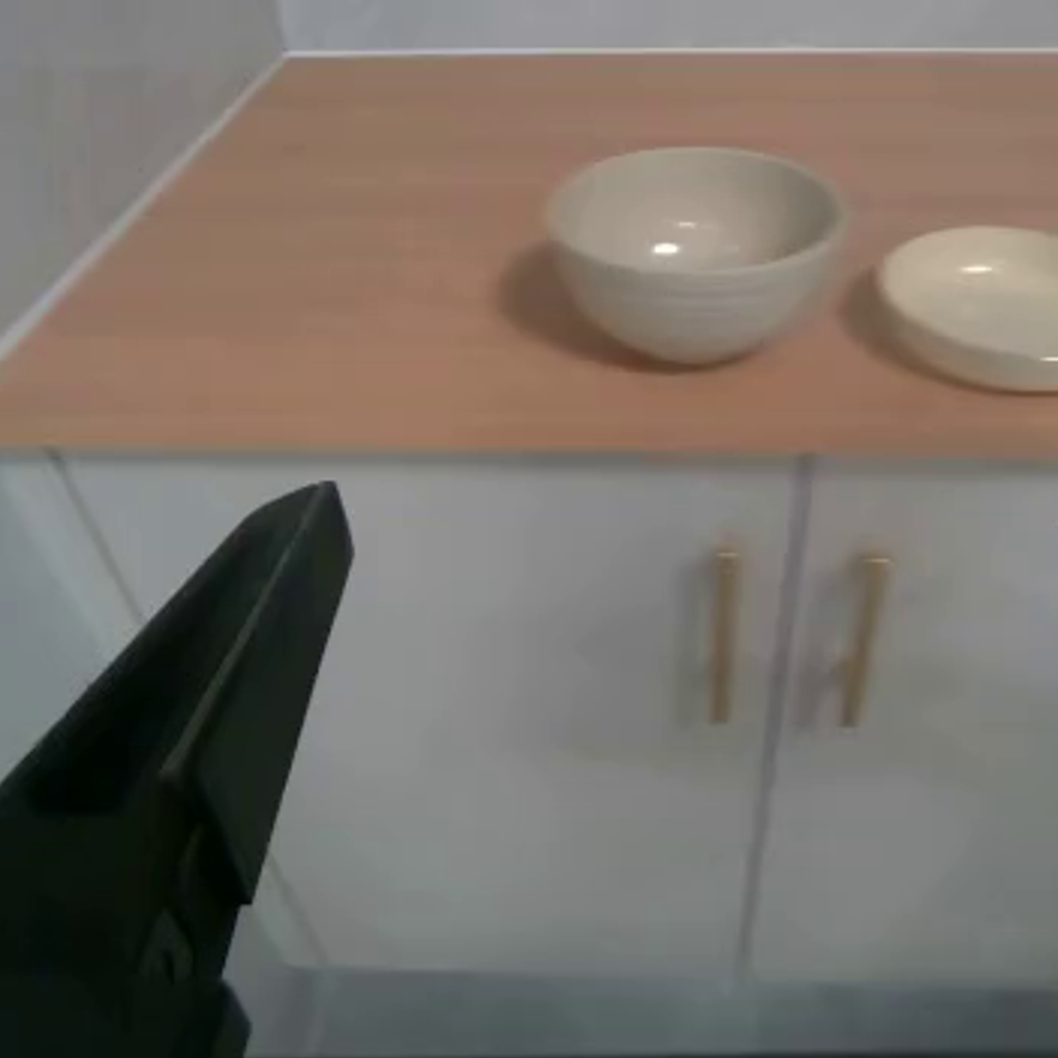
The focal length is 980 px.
1. Is the small bowl seen at [692, 226] broader than 2.5 in?
A) No B) Yes
B)
2. Toward the handle, does the small bowl seen at [692, 226] need to move up or down in the image?
A) up B) down
B)
3. In this wrist photo, which way must the small bowl seen at [692, 226] be shifted sideways to sit at the horizontal centre?
A) left B) right
A)
4. left or right: which way does the small bowl seen at [692, 226] go to reach the handle?
A) right B) left
A)
